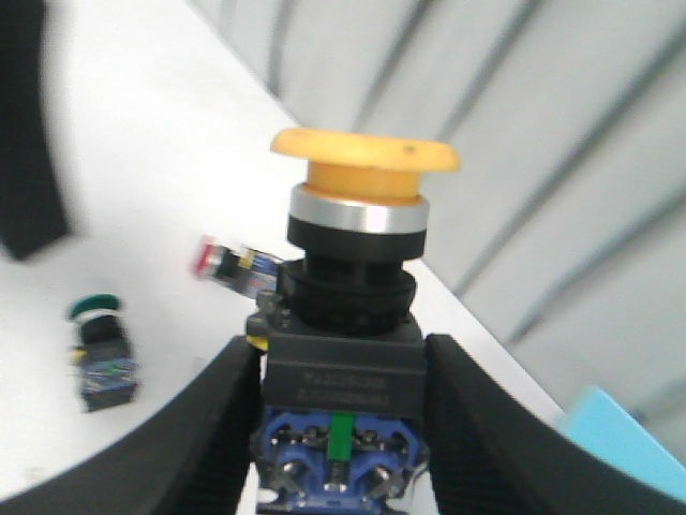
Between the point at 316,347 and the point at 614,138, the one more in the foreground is the point at 316,347.
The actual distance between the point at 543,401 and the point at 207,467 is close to 56.0 centimetres.
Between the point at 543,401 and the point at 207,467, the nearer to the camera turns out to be the point at 207,467.
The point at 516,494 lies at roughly 6.3 centimetres from the camera.
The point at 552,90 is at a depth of 45.2 centimetres.
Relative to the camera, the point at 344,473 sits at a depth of 10.2 centimetres.
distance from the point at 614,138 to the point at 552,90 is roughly 6.5 centimetres
